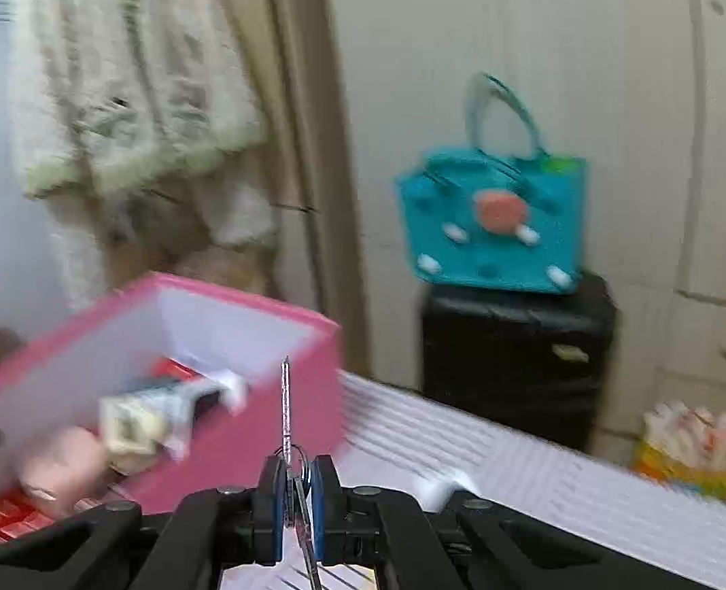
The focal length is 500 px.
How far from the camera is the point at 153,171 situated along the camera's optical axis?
0.998 metres

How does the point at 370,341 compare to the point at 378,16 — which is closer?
the point at 378,16

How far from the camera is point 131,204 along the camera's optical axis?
1.483 metres

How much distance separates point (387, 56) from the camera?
0.932 meters

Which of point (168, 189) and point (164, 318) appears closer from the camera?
point (164, 318)

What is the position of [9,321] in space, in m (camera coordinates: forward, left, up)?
(1.359, 1.138, -0.059)

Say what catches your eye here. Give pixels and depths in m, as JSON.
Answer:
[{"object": "pink box", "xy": [238, 421], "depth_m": 0.276}]

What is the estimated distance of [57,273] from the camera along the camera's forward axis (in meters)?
1.490

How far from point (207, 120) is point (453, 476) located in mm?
1019

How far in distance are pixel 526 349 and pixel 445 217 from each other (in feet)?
0.853

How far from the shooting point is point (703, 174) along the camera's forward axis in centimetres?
75.7

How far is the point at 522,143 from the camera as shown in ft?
2.952

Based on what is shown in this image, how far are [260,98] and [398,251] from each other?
0.520m

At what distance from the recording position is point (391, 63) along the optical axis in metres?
0.937

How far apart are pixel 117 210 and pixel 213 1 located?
0.754m

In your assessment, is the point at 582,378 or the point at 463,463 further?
the point at 582,378

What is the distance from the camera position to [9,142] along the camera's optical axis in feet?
4.055

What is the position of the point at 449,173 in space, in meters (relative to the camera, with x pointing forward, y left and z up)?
(0.805, -0.143, 0.198)
